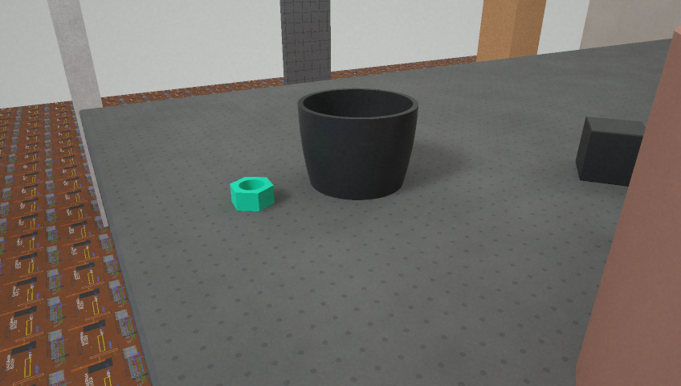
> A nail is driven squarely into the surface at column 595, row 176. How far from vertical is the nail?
90 degrees.
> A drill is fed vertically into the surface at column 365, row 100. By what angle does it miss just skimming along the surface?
2 degrees.
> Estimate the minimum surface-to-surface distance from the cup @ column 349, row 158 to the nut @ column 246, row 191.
2.3cm.
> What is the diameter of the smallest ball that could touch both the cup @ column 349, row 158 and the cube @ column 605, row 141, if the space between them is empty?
9.5cm.
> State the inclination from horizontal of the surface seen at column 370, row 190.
78 degrees.
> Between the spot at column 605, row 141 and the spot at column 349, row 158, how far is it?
14.0cm.
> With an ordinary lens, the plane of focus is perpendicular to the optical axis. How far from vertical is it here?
25 degrees.
